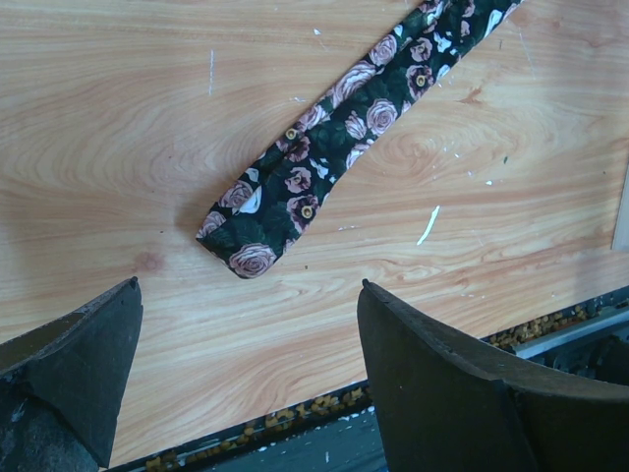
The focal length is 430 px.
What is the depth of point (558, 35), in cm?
34.4
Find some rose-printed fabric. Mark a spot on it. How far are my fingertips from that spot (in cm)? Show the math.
Where the fingertips would meet: at (249, 290), depth: about 14.9 cm
Rose-printed fabric: at (261, 215), depth: about 23.0 cm
Ahead = object depth - fingertip depth = 23.0 - 14.9 = 8.1 cm
Right of the fingertips: about 0.6 cm
Down from the fingertips: about -3.1 cm
Straight-line distance = sqrt(ahead^2 + right^2 + down^2) = sqrt(8.1^2 + 0.6^2 + (-3.1)^2) = 8.7 cm
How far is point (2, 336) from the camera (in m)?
0.199
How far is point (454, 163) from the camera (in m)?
0.317
